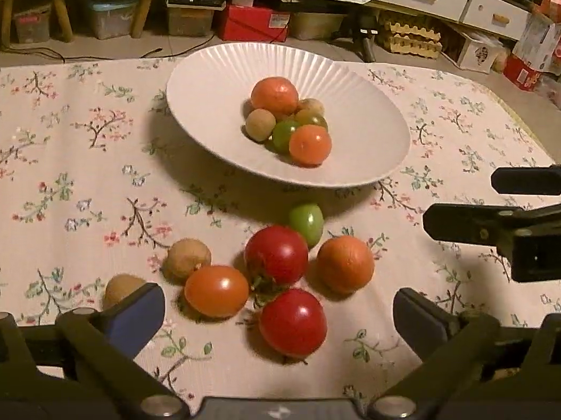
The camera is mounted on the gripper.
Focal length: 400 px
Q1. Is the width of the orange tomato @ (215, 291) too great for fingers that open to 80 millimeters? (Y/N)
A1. N

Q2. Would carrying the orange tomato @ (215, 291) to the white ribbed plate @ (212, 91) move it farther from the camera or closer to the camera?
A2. farther

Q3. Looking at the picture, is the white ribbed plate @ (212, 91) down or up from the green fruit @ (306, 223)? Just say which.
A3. up

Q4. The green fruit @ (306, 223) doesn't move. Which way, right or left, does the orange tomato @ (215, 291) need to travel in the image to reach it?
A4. right

